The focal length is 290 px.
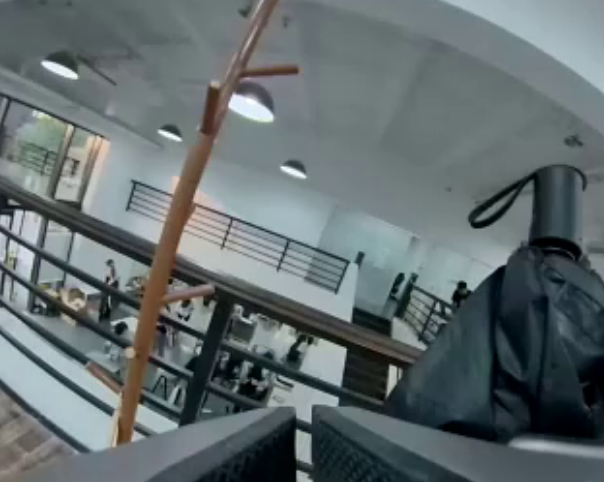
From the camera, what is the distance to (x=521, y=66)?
103.9cm

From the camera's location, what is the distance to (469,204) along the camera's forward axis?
5548 mm

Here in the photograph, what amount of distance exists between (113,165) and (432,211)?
7.482 meters

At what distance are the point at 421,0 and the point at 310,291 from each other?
608.2cm

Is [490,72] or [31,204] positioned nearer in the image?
[31,204]

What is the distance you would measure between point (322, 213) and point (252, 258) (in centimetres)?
197.4

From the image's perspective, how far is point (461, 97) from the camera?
3.209 metres

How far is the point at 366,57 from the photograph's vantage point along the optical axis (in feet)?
10.591

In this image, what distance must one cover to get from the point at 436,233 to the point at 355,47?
3.970 meters

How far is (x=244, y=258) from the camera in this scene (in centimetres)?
698.9

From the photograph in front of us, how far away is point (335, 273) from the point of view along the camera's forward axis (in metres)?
6.786

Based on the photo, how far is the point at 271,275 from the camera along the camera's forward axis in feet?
22.850

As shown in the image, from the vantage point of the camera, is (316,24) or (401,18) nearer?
(401,18)

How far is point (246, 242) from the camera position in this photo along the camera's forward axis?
22.879ft

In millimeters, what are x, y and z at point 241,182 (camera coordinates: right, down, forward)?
(-1427, -1376, 6776)

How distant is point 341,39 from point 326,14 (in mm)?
394

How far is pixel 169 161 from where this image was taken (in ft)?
21.864

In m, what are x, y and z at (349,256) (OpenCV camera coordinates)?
(1.105, 0.354, 6.754)

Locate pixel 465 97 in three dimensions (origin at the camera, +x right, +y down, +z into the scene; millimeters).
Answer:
(1992, -1789, 3171)

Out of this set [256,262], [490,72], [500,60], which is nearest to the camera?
[500,60]

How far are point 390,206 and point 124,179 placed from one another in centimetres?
626.0

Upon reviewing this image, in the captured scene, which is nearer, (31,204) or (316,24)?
(31,204)

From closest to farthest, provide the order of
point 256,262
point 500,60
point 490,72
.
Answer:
point 500,60, point 490,72, point 256,262
